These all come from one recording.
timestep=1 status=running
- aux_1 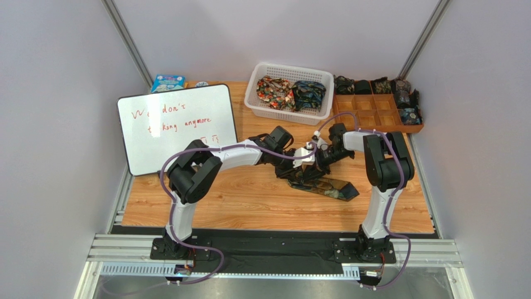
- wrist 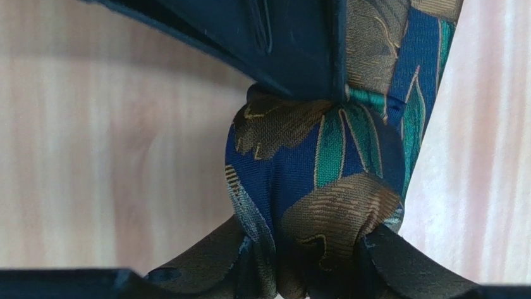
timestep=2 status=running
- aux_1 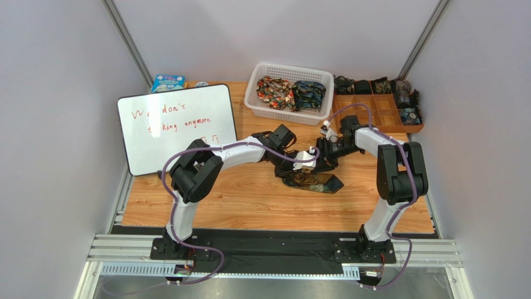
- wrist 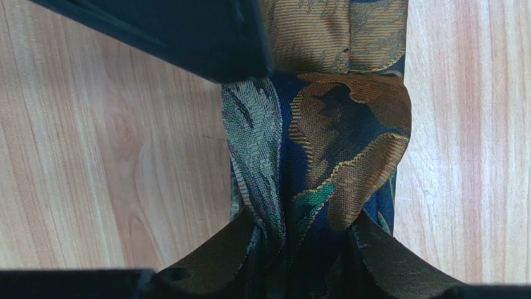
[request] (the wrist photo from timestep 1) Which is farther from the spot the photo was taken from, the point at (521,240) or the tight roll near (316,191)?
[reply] The point at (521,240)
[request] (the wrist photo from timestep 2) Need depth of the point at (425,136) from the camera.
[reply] 15.8 centimetres
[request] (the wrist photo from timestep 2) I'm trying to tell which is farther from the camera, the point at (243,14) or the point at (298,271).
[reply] The point at (298,271)
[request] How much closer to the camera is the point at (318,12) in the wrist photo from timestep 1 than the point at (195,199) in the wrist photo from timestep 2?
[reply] 6.4 centimetres
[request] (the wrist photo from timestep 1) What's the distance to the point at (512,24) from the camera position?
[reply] 15.2 centimetres
